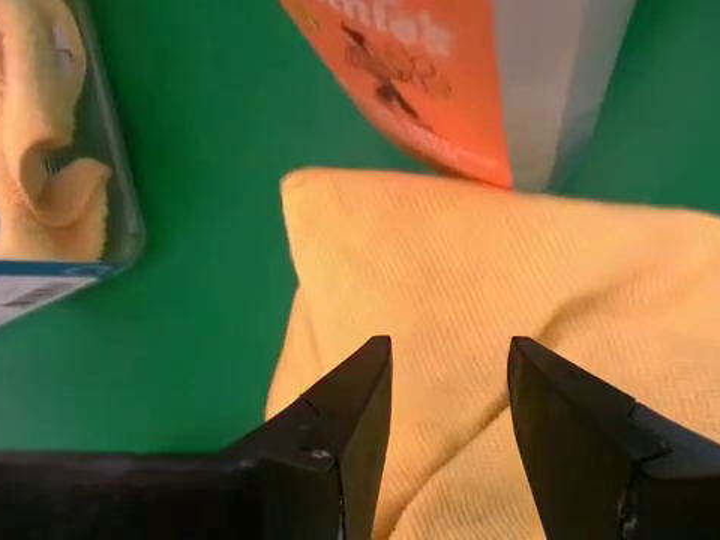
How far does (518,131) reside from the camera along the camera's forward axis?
115mm

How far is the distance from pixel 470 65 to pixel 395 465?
125 millimetres

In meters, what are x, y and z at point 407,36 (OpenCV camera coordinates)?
(0.009, -0.042, 0.087)

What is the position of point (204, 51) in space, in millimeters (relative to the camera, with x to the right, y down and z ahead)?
(-71, -101, 228)

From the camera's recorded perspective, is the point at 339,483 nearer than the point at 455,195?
Yes

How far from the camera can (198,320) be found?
8.45 inches

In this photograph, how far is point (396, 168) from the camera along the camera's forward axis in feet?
0.634

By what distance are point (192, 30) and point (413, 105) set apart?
16.2 cm

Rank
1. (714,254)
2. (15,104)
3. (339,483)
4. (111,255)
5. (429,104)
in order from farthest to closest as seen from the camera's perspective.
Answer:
(111,255) → (15,104) → (714,254) → (429,104) → (339,483)

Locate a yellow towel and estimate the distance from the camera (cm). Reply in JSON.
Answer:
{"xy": [537, 315], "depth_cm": 15.6}

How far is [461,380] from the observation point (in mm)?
158

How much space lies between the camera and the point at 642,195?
0.164 m

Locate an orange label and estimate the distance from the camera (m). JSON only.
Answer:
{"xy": [462, 75], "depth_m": 0.093}

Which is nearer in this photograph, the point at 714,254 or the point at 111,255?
the point at 714,254

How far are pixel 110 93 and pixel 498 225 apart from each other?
0.193 metres

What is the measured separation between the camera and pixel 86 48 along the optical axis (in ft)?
0.762

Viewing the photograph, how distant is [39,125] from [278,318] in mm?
113

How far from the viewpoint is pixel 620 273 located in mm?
153

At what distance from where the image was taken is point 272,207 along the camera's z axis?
0.209 metres
